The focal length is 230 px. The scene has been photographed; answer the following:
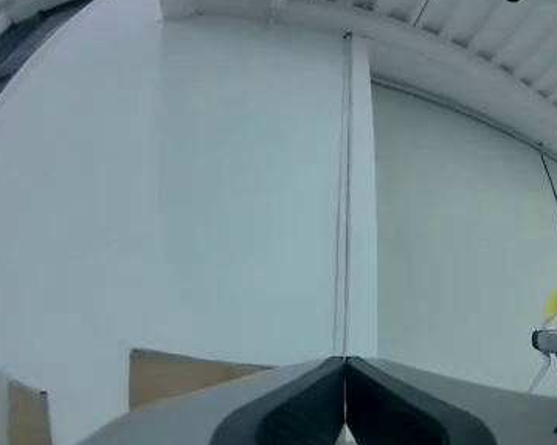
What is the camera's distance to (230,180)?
816mm

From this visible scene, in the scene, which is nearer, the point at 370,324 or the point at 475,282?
the point at 370,324

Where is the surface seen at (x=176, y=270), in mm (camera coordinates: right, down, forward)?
(-311, 139, 702)

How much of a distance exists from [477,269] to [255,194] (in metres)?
1.086

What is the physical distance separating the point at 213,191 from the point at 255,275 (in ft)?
1.032

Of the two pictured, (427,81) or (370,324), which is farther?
(427,81)

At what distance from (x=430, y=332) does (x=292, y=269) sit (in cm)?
65.7

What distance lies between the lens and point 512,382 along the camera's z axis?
63.0 cm

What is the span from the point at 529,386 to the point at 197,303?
1653mm

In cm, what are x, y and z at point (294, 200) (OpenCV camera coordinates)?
(5.0, -7.4, 79.2)

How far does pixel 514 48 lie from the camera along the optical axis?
37.80 inches

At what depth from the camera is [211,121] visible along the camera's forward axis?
0.913 meters

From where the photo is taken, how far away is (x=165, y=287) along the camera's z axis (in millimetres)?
683

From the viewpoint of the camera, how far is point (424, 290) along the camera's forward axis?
83.2cm

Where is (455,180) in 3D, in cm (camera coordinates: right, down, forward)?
(96.3, -25.5, 105.1)

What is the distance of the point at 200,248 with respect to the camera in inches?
28.62

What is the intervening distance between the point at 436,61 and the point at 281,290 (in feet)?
5.464

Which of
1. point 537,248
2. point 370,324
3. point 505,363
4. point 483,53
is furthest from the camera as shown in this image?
point 483,53

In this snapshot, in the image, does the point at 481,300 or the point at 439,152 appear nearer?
the point at 481,300

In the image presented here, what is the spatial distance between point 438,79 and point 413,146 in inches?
25.87

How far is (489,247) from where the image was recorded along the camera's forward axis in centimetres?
90.4

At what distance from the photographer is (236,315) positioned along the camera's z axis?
0.654 meters

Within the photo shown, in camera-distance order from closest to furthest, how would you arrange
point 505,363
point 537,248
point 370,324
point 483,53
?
point 370,324
point 505,363
point 537,248
point 483,53
